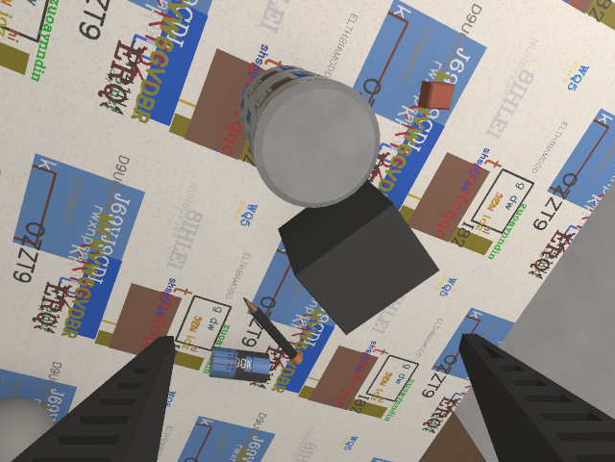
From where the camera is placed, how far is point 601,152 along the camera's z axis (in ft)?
1.352

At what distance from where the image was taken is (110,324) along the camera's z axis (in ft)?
1.264

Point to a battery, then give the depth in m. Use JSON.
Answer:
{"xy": [239, 365], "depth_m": 0.398}

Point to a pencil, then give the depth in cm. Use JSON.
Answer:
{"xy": [273, 332], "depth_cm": 40.9}

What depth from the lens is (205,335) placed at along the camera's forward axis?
0.407 metres

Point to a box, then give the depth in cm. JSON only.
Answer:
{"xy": [356, 256], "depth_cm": 30.9}

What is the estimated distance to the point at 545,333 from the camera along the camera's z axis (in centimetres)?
78.2

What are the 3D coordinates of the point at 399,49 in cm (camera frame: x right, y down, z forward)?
(6.6, -13.2, 34.6)

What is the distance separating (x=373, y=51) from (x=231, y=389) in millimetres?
318

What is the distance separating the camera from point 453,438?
157.4 centimetres

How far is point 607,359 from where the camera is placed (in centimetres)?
68.0

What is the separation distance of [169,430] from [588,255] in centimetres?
66.9

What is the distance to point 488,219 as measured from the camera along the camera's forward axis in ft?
1.368

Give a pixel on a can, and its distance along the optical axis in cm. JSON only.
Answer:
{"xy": [308, 136], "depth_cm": 23.2}

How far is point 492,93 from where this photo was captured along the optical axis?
0.373 m

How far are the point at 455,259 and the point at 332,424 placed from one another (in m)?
0.208

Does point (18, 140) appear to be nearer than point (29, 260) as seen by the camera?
Yes

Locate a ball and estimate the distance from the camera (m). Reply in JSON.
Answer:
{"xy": [2, 430], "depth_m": 0.343}

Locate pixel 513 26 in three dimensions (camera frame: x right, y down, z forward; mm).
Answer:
(150, -150, 356)

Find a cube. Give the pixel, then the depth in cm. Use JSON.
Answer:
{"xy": [435, 95], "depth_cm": 34.5}
